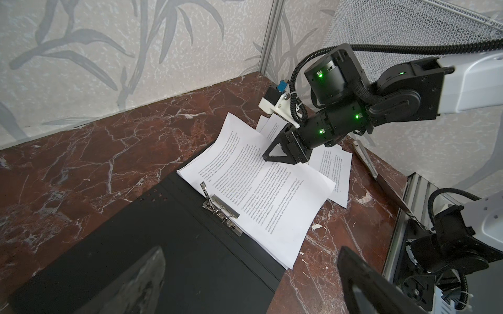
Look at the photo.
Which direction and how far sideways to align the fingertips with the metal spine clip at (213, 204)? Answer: 2.9 in left.
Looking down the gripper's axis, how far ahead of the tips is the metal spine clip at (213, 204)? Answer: 9.1 in.
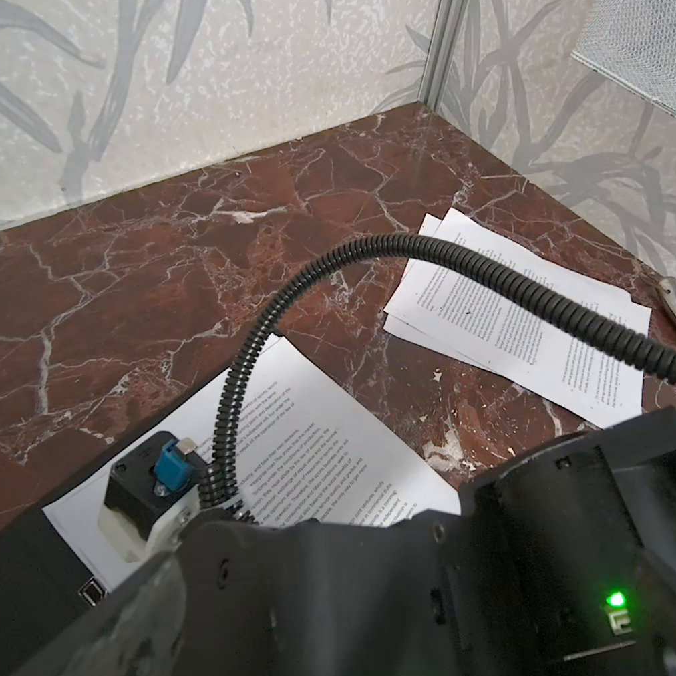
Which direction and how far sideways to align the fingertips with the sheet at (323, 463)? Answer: 2.5 in left.
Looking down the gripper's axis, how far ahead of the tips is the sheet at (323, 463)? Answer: 9.0 in.
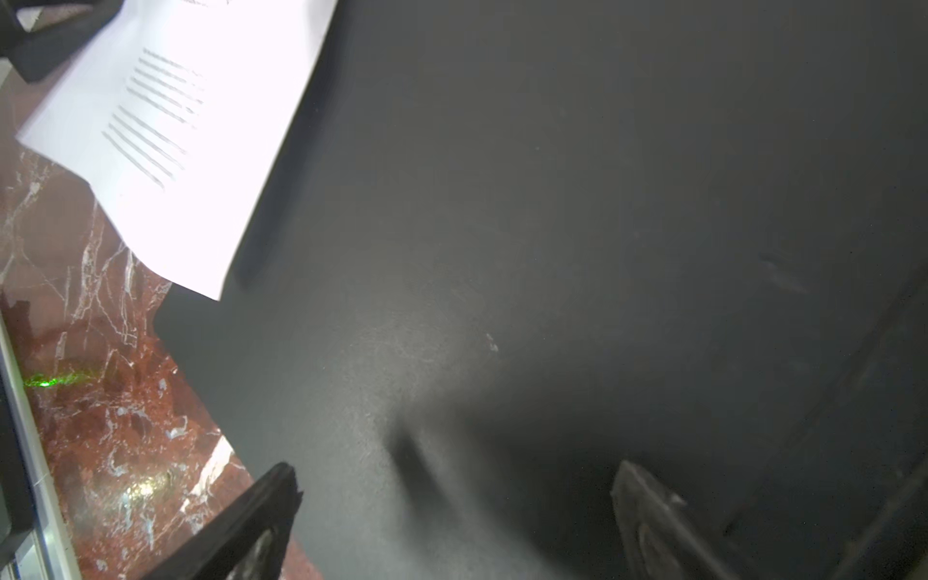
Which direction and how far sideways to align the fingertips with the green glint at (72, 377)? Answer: 9.0 in left.
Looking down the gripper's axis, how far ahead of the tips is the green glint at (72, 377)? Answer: 3.8 in.
